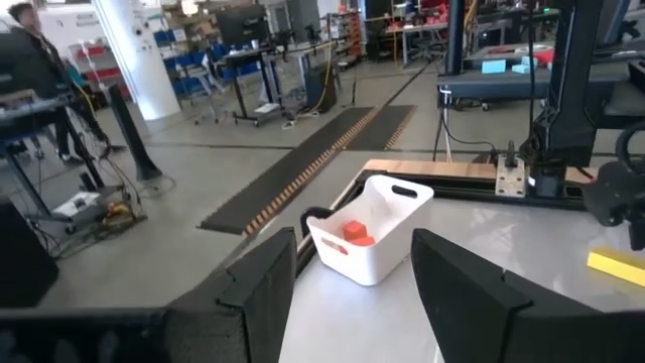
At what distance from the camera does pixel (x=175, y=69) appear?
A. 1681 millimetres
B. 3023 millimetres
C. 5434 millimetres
C.
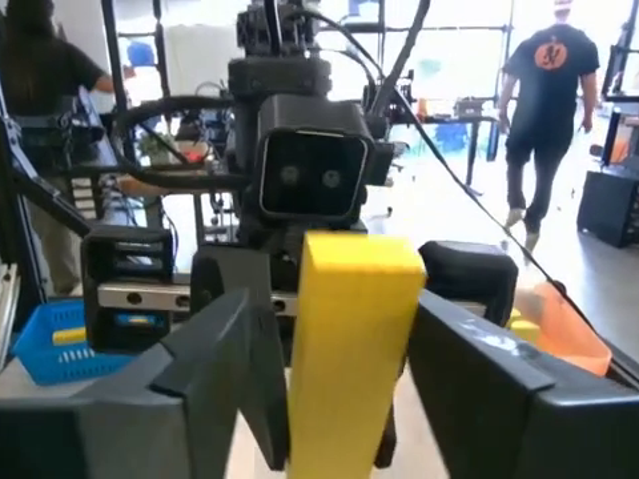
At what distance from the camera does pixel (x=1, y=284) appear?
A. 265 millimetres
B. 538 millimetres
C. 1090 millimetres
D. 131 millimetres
B.
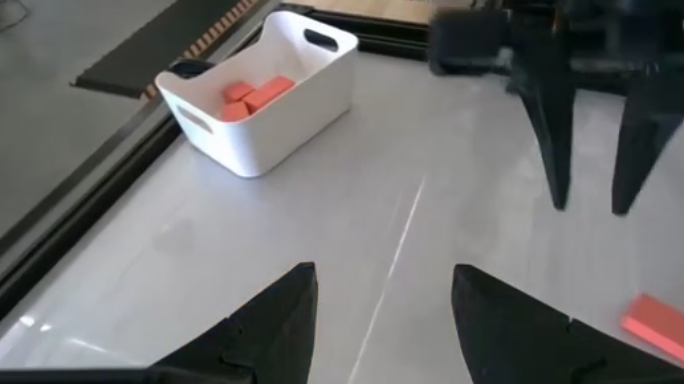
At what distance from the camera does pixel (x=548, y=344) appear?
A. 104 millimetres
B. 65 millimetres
B.
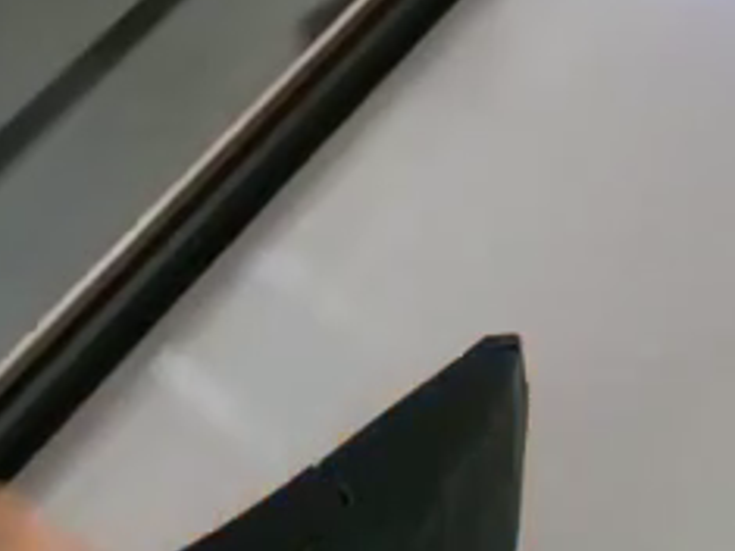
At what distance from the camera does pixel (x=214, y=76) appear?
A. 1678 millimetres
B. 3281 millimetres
A.
